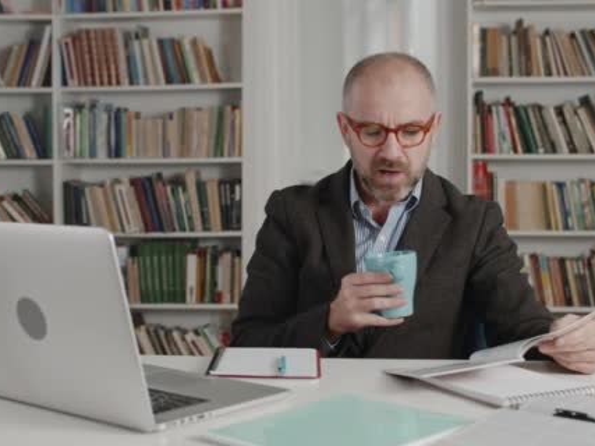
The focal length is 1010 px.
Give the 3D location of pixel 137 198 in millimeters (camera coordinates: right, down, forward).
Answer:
(-714, -109, 4481)

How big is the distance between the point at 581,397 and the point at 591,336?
0.23 metres

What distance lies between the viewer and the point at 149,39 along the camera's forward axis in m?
4.46

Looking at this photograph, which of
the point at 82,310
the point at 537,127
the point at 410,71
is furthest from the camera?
the point at 537,127

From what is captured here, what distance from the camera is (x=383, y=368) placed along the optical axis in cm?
169

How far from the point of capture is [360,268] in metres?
2.09

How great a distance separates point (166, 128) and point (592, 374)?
3.06 m

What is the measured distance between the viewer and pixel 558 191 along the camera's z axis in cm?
433

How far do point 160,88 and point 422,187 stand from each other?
2528 millimetres

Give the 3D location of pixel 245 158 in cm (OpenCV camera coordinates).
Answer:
(-23, -28, 442)

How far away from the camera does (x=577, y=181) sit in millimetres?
4341

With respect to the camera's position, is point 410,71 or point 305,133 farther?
point 305,133

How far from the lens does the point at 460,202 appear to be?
209cm

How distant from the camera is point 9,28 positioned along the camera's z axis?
463cm

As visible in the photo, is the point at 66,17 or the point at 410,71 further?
the point at 66,17

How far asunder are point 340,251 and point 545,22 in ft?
9.01

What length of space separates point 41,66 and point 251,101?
96 cm

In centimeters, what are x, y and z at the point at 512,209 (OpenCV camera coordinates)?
(92, -6, 437)

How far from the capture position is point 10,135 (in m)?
4.47

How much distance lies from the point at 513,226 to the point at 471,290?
2.37 m

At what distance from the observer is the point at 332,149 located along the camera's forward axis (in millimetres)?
4630

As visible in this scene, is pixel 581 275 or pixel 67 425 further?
pixel 581 275

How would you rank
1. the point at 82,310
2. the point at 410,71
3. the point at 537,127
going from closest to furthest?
the point at 82,310
the point at 410,71
the point at 537,127
